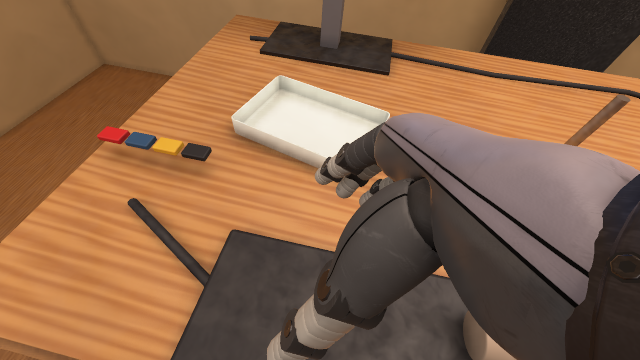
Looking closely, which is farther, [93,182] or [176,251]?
[93,182]

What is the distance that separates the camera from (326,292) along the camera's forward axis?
94 mm

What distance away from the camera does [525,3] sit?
1130mm

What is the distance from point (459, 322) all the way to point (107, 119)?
2079mm

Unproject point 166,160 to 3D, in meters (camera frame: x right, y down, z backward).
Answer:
(-0.311, -0.040, -0.535)

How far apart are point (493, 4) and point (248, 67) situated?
1.25 metres

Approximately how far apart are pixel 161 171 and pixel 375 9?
136.1 cm

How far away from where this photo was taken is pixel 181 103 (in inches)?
25.51

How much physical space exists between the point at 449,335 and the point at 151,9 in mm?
2154

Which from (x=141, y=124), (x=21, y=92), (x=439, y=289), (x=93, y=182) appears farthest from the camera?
(x=21, y=92)

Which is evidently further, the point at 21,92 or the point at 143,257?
the point at 21,92

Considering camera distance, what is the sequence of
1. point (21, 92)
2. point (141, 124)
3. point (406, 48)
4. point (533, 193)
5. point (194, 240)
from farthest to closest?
point (21, 92) > point (406, 48) > point (141, 124) > point (194, 240) > point (533, 193)

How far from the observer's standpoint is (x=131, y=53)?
1.90 m

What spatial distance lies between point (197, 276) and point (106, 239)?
175 mm

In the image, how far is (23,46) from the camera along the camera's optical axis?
153.1cm

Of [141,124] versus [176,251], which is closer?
[176,251]

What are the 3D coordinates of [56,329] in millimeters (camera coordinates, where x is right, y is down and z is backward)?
(-348, 198, -349)

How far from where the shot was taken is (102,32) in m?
1.82

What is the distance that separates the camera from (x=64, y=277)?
1.275ft

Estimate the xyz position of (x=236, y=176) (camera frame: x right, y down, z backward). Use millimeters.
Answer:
(-165, -7, -522)

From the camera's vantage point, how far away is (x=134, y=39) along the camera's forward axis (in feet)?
5.93

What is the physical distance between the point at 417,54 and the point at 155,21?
66.50 inches

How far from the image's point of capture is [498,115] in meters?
0.70
